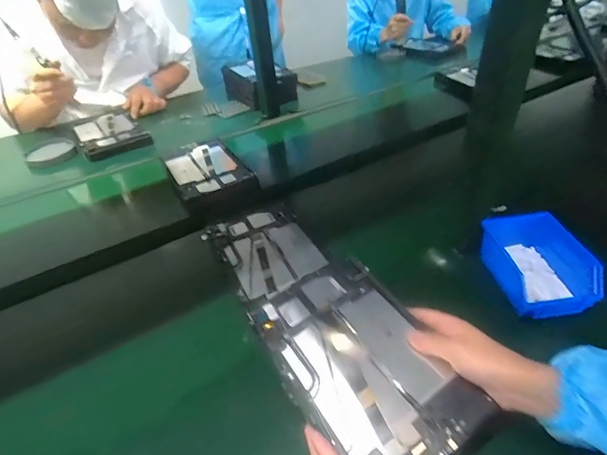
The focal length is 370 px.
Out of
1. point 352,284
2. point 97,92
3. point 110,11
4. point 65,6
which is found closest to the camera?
point 352,284

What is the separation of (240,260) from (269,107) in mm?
598

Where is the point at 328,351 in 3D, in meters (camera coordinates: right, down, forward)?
(0.028, 0.135, 0.402)

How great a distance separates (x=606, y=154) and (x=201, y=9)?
4.593 feet

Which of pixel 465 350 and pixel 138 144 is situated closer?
pixel 465 350

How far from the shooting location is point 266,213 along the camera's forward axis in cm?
69.4

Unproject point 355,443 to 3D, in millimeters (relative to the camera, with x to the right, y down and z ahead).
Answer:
(48, 199, 339)

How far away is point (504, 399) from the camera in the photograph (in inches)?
13.27

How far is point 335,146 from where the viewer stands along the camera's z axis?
1887 millimetres

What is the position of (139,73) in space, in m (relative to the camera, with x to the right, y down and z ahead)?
(-0.519, -0.489, 1.218)

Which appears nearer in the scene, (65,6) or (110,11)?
(65,6)

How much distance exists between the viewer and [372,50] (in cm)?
149.7

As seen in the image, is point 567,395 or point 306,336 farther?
point 306,336

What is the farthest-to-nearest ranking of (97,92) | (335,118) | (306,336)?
(335,118) → (97,92) → (306,336)

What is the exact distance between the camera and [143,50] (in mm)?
1190

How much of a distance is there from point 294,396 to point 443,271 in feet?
1.03

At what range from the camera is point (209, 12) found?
1419mm

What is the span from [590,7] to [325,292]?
205.5 cm

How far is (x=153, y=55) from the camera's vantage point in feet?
4.01

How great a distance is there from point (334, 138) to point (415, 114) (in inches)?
16.65

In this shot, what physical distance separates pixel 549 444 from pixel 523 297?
17.3 cm

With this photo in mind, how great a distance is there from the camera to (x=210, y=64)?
1506mm

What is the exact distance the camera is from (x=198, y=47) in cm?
152.2
